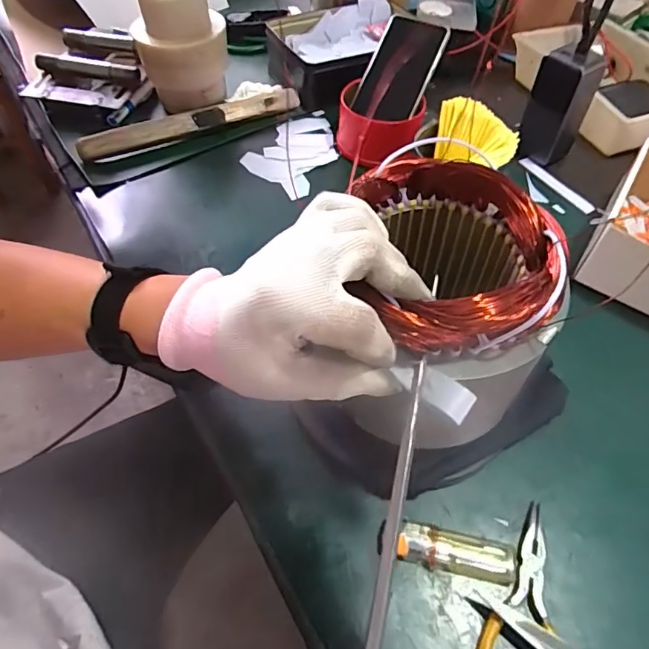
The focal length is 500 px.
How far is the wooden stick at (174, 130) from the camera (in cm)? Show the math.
Edges: (77, 153), (298, 97)
True size ≈ 28.5 cm
Size in the image = √((298 - 77)² + (153 - 97)²) = 228 px
Distance = focal length × true size / size in the image = 500 × 28.5 / 228 = 62.5 cm
